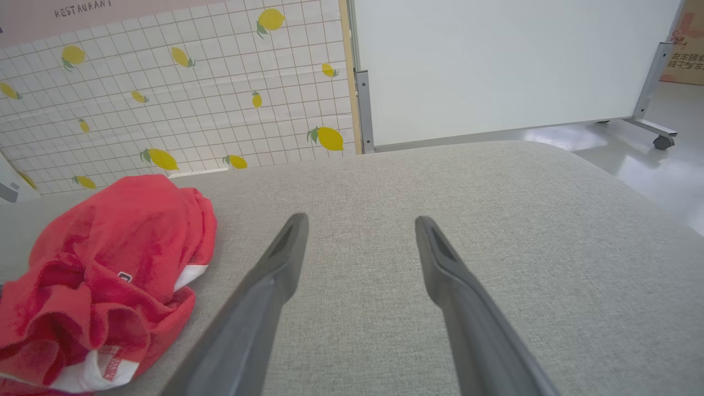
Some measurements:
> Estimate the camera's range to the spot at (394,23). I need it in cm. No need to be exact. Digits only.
88
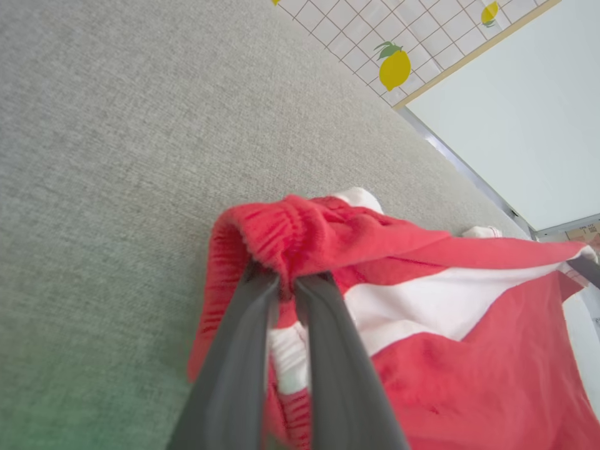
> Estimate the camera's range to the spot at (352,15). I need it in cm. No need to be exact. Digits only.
64
